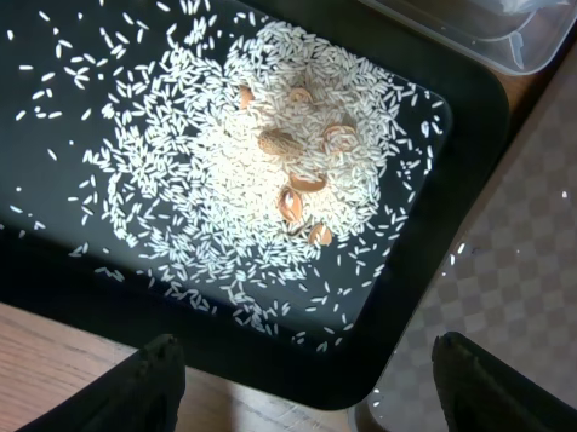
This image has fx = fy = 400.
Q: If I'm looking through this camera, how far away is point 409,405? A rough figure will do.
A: I'd say 25 cm.
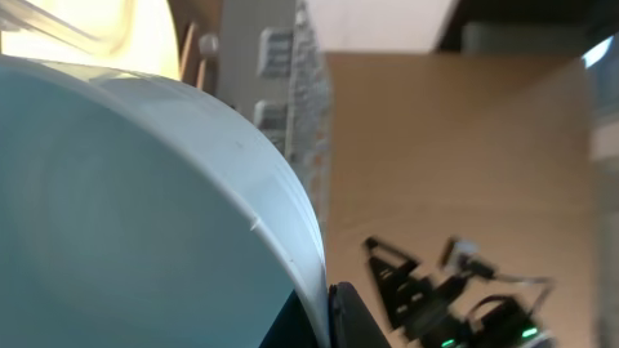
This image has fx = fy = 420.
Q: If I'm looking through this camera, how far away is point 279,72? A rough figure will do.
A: I'd say 53 cm.
